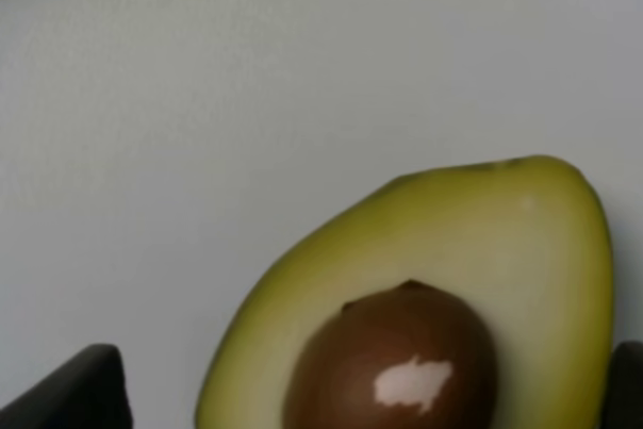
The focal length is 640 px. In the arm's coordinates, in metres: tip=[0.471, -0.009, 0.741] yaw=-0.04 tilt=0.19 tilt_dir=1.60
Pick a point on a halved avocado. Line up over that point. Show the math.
Halved avocado: pixel (448, 294)
Where the gripper would land: (363, 367)
Error right in the image ≈ 0.015 m
Error up in the image ≈ 0.015 m
Image right, in the arm's axes = (cos(yaw), sin(yaw)) = (cos(-0.04), sin(-0.04)) = (0.999, -0.040)
Image up, in the arm's axes = (-sin(yaw), cos(yaw)) = (0.040, 0.999)
Move = error right × image right + error up × image up = 0.015 × (0.999, -0.040) + 0.015 × (0.040, 0.999) = (0.016, 0.014) m
Goal = tip + move = (0.471, -0.009) + (0.016, 0.014) = (0.487, 0.005) m
Distance to move = √(0.016² + 0.014²) = 0.021 m
Lined up to begin with (within 0.02 m)? 0.021 ≥ 0.02, so no
